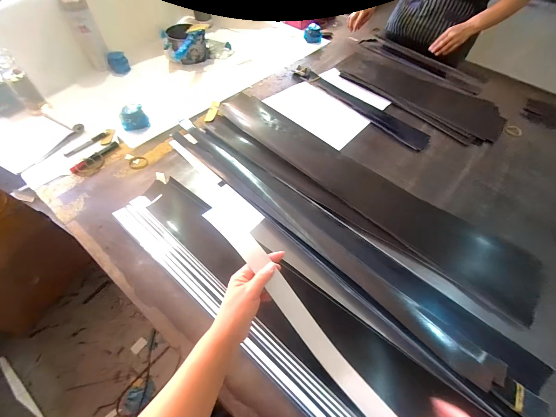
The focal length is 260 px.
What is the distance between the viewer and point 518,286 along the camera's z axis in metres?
0.558

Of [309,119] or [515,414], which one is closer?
[515,414]

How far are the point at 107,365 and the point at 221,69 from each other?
4.618 feet

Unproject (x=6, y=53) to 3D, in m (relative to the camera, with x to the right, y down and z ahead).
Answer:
(-0.745, -0.425, 0.708)

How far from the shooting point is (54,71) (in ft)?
2.712

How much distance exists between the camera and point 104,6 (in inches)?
33.14

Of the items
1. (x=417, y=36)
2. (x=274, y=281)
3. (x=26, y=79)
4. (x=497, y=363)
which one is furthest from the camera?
(x=417, y=36)

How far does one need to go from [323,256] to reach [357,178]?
0.878 ft

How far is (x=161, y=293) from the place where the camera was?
56.3cm

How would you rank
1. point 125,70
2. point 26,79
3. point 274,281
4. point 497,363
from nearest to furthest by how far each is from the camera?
point 274,281 < point 497,363 < point 26,79 < point 125,70

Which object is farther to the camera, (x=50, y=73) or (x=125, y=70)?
(x=125, y=70)

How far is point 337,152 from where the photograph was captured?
0.760m

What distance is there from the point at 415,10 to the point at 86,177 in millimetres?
1326

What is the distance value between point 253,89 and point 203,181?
0.435 metres

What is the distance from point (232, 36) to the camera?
1.063m

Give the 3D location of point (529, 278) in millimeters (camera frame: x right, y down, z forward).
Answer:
(537, 149, 552)

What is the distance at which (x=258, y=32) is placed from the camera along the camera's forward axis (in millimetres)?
1084

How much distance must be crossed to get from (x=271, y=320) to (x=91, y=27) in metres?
1.065

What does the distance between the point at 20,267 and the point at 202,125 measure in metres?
1.009

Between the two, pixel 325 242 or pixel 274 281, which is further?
pixel 325 242

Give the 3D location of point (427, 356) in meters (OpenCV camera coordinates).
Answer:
(0.272, 0.269, 0.470)

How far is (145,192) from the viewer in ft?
2.123

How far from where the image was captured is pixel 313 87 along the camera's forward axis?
936 millimetres
